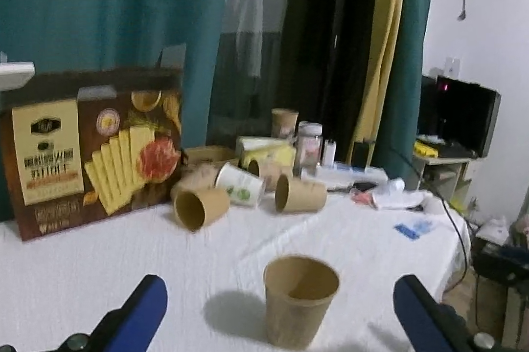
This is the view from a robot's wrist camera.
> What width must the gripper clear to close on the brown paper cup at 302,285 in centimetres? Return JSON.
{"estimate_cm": 6}
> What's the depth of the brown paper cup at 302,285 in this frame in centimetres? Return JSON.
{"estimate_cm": 31}
